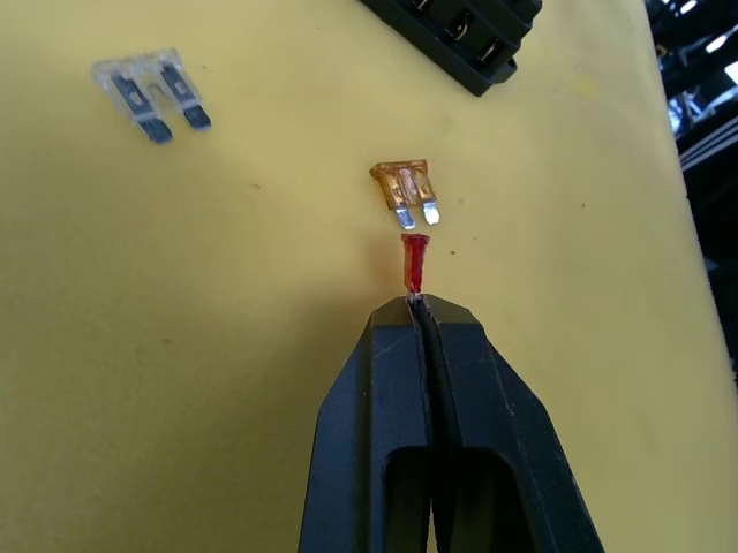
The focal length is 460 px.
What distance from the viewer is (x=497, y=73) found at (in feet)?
0.588

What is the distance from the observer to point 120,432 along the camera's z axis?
0.267 ft

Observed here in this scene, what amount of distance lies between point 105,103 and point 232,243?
0.045 metres

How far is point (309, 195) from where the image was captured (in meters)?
0.122

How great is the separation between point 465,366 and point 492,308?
0.238 feet

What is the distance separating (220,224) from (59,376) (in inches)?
1.73

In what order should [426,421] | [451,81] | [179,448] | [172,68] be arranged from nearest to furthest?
1. [426,421]
2. [179,448]
3. [172,68]
4. [451,81]

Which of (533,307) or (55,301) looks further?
(533,307)

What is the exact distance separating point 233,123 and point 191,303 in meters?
0.053

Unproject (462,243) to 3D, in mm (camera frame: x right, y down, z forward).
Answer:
(29, -10, 142)

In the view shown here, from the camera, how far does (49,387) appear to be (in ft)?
0.261

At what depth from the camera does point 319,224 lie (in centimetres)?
11.9

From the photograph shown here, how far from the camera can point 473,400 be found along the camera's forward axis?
0.064 m

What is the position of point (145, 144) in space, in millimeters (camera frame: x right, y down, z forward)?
(-52, -31, 105)

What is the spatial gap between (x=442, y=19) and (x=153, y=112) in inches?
4.58

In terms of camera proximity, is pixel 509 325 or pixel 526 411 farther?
pixel 509 325

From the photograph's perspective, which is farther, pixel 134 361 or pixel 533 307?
pixel 533 307

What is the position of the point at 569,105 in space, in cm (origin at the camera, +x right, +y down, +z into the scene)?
(10.3, -8.8, 23.0)

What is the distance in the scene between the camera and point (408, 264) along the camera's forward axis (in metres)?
0.113

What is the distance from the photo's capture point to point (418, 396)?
6.3cm

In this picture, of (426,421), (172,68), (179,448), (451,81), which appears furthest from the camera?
(451,81)

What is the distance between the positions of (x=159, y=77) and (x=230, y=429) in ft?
0.286

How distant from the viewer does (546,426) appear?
65 millimetres
